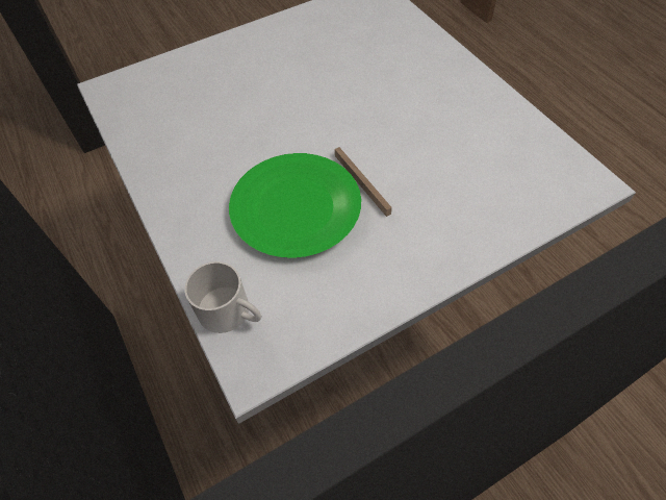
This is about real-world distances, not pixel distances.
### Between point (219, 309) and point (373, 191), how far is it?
35.9 cm

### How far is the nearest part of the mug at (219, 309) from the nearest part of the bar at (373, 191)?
28.6 cm

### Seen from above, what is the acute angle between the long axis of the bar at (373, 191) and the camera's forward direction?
29 degrees

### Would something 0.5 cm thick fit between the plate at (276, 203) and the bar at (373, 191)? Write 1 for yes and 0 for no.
1

